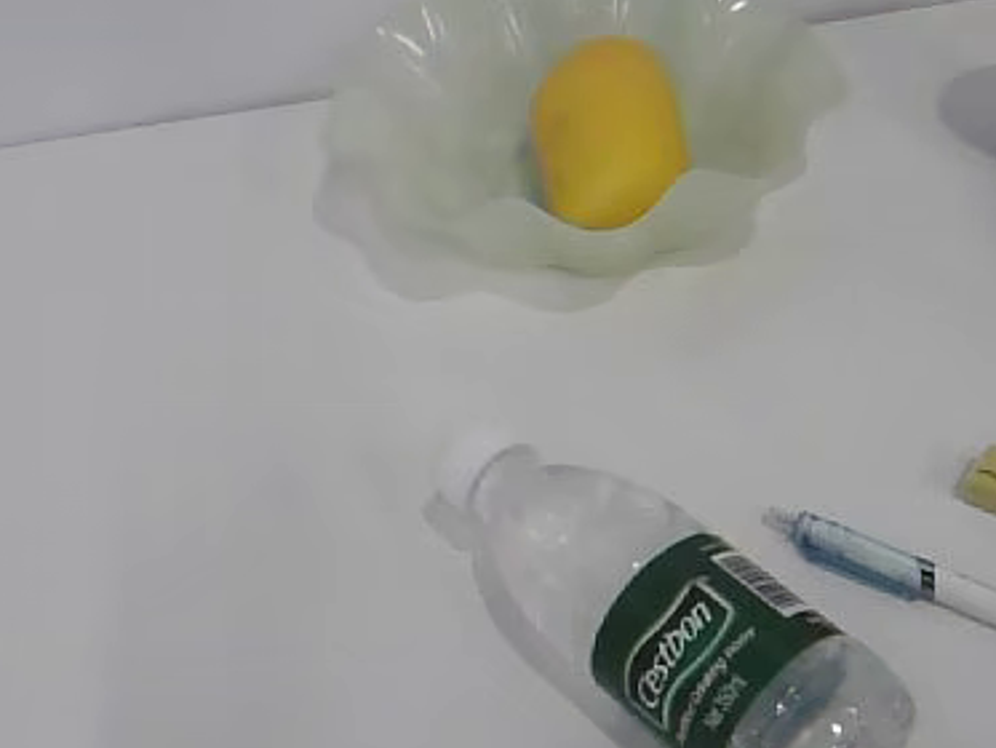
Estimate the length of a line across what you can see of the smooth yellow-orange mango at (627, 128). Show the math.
Actual size ≈ 6.2 cm
Opposite edges: (536, 147), (680, 118)
Size in pixels = sqrt((680 - 536)^2 + (147 - 118)^2) = 147 px
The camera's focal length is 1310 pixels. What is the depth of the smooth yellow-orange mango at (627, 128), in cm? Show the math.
Distance from the camera = focal length * actual size / size in pixels = 1310 * 6.2 / 147 = 55.3 cm
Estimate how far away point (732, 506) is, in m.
0.469
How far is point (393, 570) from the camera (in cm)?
45.3
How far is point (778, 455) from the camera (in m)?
0.484
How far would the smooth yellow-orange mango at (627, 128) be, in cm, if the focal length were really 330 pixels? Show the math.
Distance from the camera = focal length * actual size / size in pixels = 330 * 6.2 / 147 = 13.9 cm
